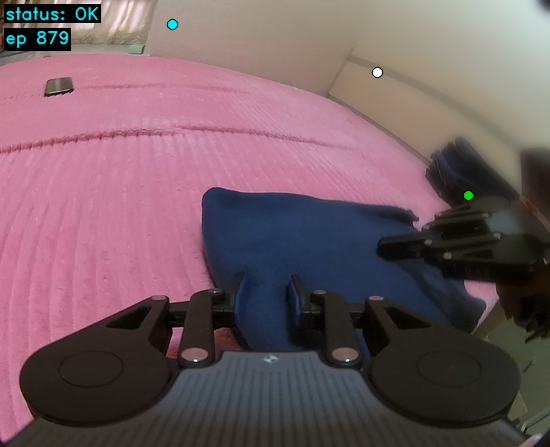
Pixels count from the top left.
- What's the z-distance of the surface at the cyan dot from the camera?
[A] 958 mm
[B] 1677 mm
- [A] 958 mm
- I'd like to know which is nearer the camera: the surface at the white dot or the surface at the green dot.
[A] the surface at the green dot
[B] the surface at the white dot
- [A] the surface at the green dot
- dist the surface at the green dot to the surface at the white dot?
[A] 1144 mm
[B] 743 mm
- [A] 1144 mm
